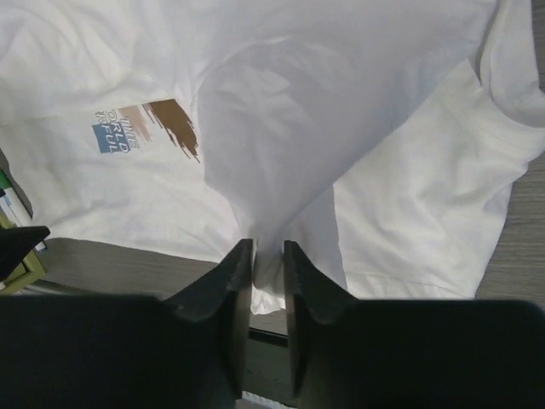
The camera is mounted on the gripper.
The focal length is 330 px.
<question>sideways offset the cloth at 290,89 vs gripper
Use cm. Digits only. Positive means right.</question>
<answer>+1.4</answer>
<question>Determine the axial distance between the fingertips and the cloth at 290,89. Use cm. Digits only.</question>
<answer>12.4</answer>
